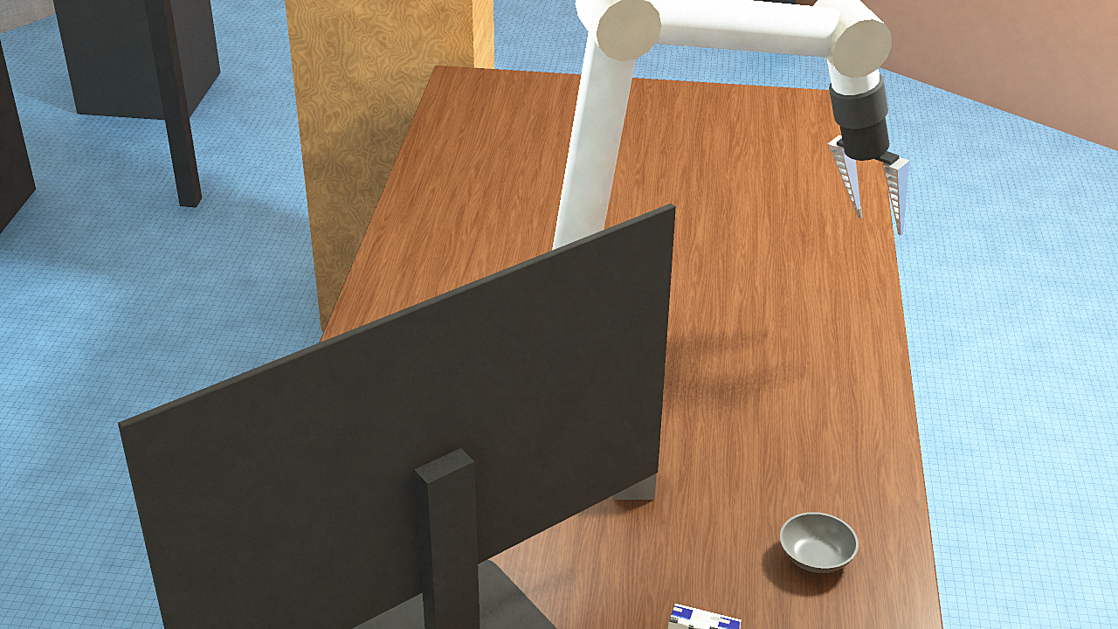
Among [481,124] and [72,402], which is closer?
[481,124]

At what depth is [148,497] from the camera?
1237 mm

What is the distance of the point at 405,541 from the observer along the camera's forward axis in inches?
57.95

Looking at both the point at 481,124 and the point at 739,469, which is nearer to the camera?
the point at 739,469

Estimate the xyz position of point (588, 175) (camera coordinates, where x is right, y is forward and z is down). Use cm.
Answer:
(3.6, 176.5, -17.1)

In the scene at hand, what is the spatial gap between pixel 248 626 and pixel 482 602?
329 millimetres

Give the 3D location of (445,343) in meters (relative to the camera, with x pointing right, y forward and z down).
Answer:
(-0.108, 1.364, 0.028)

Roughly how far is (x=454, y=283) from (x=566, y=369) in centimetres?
70.5

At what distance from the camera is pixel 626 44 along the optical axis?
1.656 meters

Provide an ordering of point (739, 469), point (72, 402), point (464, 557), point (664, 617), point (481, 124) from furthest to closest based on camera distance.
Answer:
point (72, 402)
point (481, 124)
point (739, 469)
point (664, 617)
point (464, 557)

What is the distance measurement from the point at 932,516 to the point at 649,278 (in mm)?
1475

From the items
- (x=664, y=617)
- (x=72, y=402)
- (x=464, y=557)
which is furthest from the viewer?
(x=72, y=402)

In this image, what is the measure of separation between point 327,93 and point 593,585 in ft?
4.889

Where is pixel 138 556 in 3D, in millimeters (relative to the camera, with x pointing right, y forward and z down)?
(-779, 2663, 447)

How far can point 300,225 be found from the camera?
3576 mm

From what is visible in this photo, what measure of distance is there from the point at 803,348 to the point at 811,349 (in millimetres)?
11

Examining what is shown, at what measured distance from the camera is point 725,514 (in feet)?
5.821

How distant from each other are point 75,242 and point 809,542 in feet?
7.727

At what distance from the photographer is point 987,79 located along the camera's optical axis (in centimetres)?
408.5

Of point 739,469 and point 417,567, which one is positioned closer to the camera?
point 417,567

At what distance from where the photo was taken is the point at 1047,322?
10.751 feet

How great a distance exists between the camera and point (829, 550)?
5.646 feet

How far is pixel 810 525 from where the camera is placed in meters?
1.740
